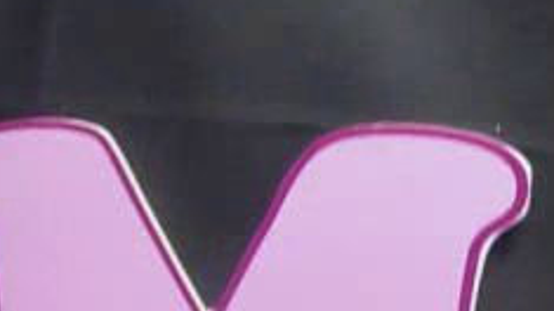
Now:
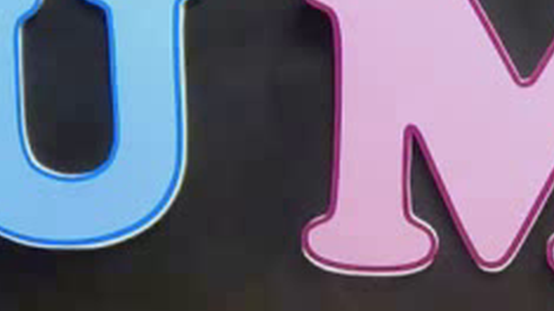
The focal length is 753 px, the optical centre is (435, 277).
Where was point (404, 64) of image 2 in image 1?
[65, 283]
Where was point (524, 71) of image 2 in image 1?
[208, 301]
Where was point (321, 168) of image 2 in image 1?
out of view
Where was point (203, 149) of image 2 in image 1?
out of view
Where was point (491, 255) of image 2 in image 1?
out of view
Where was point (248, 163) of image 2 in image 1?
out of view
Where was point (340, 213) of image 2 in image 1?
out of view
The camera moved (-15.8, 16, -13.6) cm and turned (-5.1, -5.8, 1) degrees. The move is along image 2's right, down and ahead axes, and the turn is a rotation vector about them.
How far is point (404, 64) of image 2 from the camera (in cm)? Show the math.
Same point in image 1: (65, 283)
Lens distortion: too large to triangulate
Depth by eye ≈ 57.5 cm
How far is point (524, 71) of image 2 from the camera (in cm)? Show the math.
Same point in image 1: (208, 301)
Lens distortion: too large to triangulate
Depth by eye ≈ 56.7 cm
